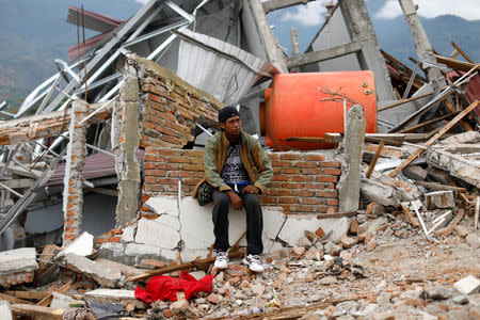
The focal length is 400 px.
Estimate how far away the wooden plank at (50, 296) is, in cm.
347.3
